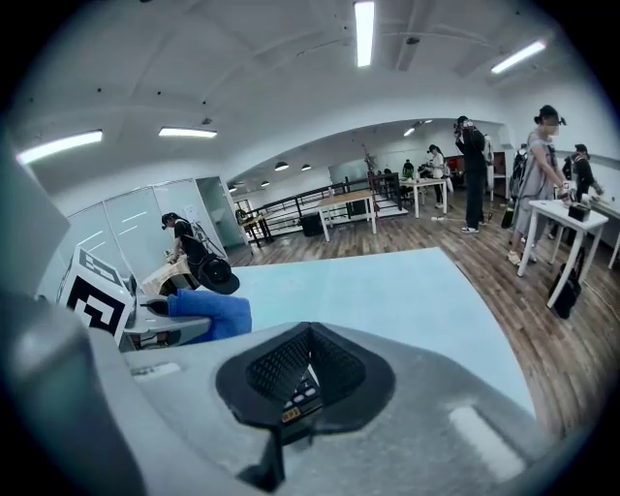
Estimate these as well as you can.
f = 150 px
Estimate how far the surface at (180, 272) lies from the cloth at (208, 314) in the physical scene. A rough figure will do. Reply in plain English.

The cloth at (208, 314) and the surface at (180, 272) are 2.4 meters apart.

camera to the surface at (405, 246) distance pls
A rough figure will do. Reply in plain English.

The image puts the surface at (405, 246) at a depth of 1.9 meters.

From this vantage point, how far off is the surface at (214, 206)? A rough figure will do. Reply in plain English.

The z-distance from the camera to the surface at (214, 206) is 4.0 meters.

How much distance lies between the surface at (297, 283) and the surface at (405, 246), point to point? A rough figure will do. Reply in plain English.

In the real scene, the surface at (297, 283) and the surface at (405, 246) are separated by 2.0 meters, point to point.

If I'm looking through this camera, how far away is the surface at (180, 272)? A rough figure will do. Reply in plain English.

Relative to the camera, the surface at (180, 272) sits at a depth of 1.8 meters.

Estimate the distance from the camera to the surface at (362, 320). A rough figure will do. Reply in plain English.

In camera coordinates, the surface at (362, 320) has a depth of 0.3 meters.

